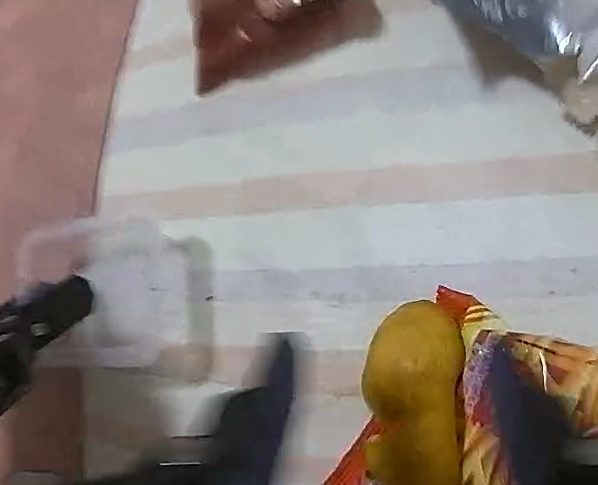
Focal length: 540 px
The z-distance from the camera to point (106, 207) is 24.5 centimetres.
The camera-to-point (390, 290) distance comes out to 18.0 centimetres.
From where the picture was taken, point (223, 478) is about 7.8 centimetres away.
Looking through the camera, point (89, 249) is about 24.5 centimetres away.
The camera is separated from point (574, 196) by 15.8 centimetres.
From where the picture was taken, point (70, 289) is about 21.6 centimetres away.
